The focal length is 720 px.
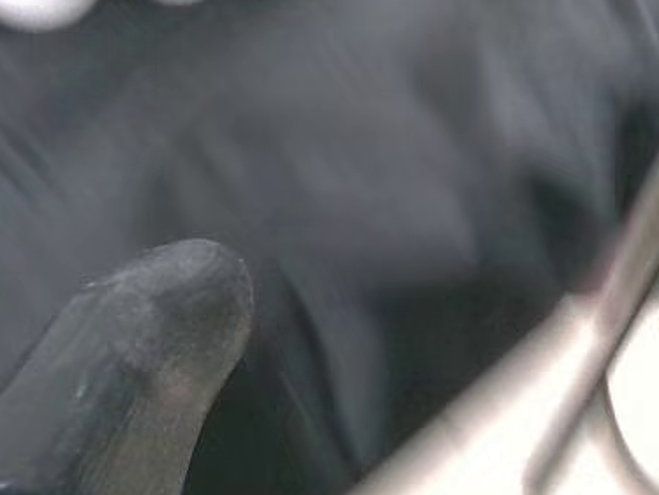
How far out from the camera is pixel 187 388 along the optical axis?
3.23 inches

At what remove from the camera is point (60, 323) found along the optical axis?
2.98 inches

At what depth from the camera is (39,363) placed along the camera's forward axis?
6.9 centimetres

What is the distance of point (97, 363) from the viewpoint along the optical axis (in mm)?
66

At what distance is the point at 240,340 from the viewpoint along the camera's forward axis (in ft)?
0.347

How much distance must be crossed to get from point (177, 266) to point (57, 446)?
0.105 feet

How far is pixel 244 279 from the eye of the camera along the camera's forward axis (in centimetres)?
10.5

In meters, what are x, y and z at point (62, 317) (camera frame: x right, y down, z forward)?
(-0.028, 0.007, 0.078)

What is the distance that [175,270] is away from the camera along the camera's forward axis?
0.284ft

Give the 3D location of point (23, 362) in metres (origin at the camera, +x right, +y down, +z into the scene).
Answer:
(-0.029, 0.011, 0.071)

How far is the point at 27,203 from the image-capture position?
18.8 centimetres

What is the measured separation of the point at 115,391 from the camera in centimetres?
6.5

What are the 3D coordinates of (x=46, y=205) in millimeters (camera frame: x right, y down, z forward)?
(-71, -11, 188)
